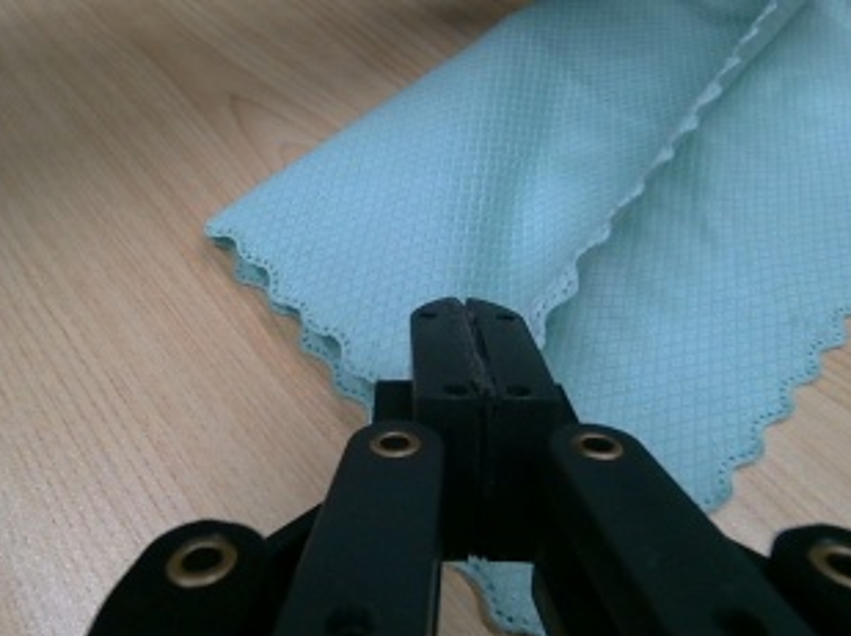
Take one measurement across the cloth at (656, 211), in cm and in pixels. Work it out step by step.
Real size ≈ 13.4 cm
Endpoints: (458, 55), (828, 346)
Size in the image = sqrt((828 - 458)^2 + (346 - 55)^2) = 471 px
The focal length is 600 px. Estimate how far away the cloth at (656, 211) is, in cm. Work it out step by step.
Distance = focal length * real size / size in the image = 600 * 13.4 / 471 = 17.1 cm
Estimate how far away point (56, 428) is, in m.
0.127
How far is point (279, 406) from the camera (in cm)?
13.0
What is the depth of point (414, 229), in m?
0.147
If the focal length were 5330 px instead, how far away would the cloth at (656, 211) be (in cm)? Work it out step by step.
Distance = focal length * real size / size in the image = 5330 * 13.4 / 471 = 151.6 cm
